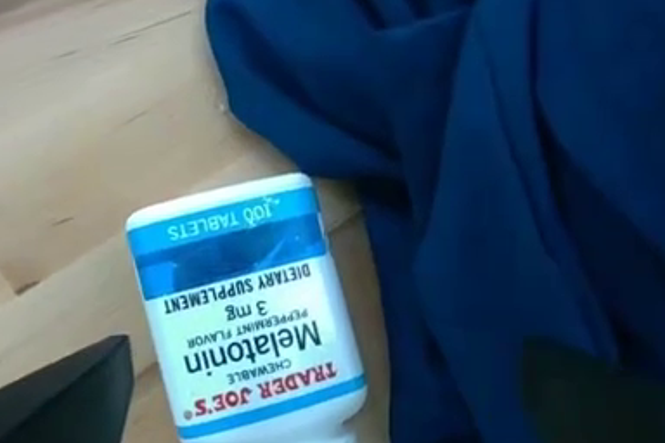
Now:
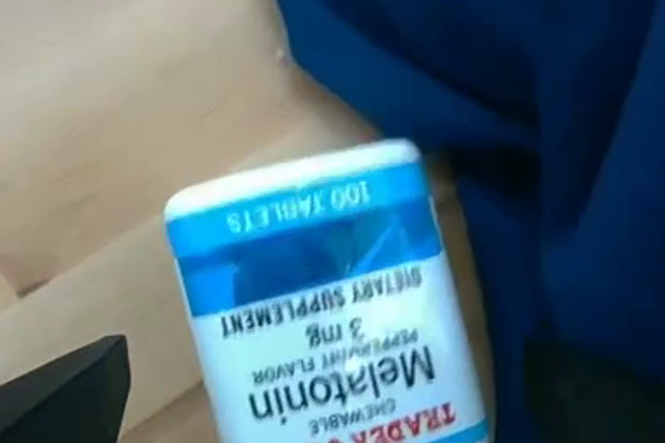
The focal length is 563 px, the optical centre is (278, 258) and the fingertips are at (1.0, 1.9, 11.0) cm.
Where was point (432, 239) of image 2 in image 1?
[318, 243]
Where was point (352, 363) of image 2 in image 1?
[259, 332]
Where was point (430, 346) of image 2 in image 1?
[317, 321]
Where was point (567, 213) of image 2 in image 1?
[424, 225]
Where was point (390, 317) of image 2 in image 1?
[286, 299]
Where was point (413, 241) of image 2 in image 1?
[303, 245]
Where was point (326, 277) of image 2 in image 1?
[240, 271]
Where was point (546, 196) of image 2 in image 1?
[414, 214]
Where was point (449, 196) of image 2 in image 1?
[353, 214]
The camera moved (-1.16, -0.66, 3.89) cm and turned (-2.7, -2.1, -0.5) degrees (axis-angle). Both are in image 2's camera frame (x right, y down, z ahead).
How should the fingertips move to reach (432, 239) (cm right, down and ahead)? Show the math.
Same point in image 1: (318, 243)
Lens distortion: small
Corrected for the turn = (318, 243) rotated by (2.7, 2.1, 0.5) degrees = (339, 217)
Disparity in x = 339 - 432 = -93 px
Pixels from centre = 339 - 278 = 61 px
Depth = (focal length × move right - pixels from centre × move ahead) / disparity = (563 × (-1.16) - 61 × 3.89) / (-93) = (-653.08 - 237.29) / (-93) = -890.37 / (-93) = 9.6 cm
Right of the camera = (x - centre x) × depth / focal length = (432 - 278) × 9.6 / 563 = 2.6 cm
Down from the camera = (y - centre y) × depth / focal length = (239 - 258) × 9.6 / 563 = -0.3 cm
Offset = (right, down, depth) - fingertips = (2.6, -0.3, 9.6) - (1.0, 1.9, 11.0) = (1.6, -2.2, -1.4) cm
Between the fingers? no
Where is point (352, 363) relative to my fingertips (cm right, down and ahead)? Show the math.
Same point in image 1: (259, 332)
Lens distortion: small
Corrected for the turn = (259, 332) rotated by (2.7, 2.1, 0.5) degrees = (279, 305)
Disparity in x = 279 - 352 = -73 px
Pixels from centre = 279 - 278 = 1 px
Depth = (focal length × move right - pixels from centre × move ahead) / disparity = (563 × (-1.16) - 1 × 3.89) / (-73) = (-653.08 - 3.89) / (-73) = -656.97 / (-73) = 9.0 cm
Right of the camera = (x - centre x) × depth / focal length = (352 - 278) × 9.0 / 563 = 1.2 cm
Down from the camera = (y - centre y) × depth / focal length = (363 - 258) × 9.0 / 563 = 1.7 cm
Offset = (right, down, depth) - fingertips = (1.2, 1.7, 9.0) - (1.0, 1.9, 11.0) = (0.2, -0.2, -2.0) cm
Between the fingers? yes
